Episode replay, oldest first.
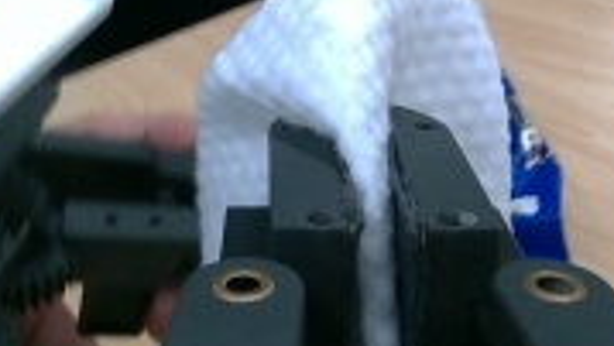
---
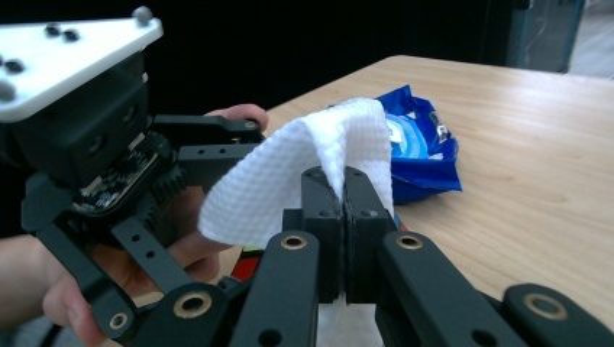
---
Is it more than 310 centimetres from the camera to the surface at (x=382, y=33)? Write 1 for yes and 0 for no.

0

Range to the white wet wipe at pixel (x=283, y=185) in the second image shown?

10.4 centimetres

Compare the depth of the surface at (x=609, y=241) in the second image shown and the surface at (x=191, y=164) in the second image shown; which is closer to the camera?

the surface at (x=191, y=164) in the second image shown

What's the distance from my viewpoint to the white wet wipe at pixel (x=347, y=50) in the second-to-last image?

10.4 centimetres

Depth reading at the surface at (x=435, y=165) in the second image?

25.4 centimetres

